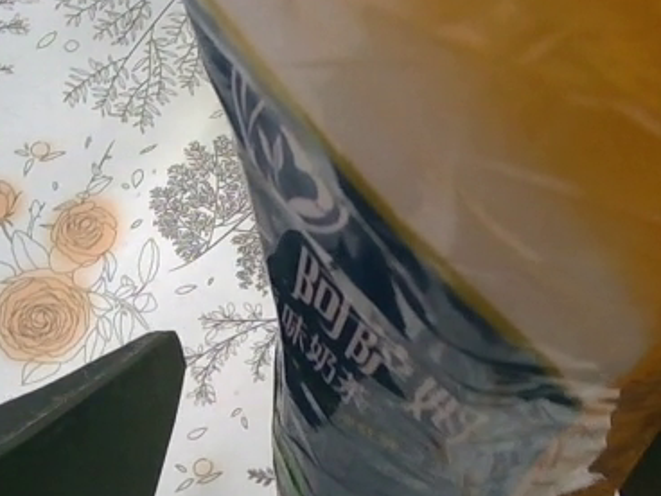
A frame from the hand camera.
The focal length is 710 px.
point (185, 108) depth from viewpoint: 0.34 meters.
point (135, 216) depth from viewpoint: 0.32 meters.
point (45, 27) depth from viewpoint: 0.35 meters.
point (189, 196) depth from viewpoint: 0.33 meters.
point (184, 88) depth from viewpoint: 0.35 meters.
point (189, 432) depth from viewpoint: 0.30 meters.
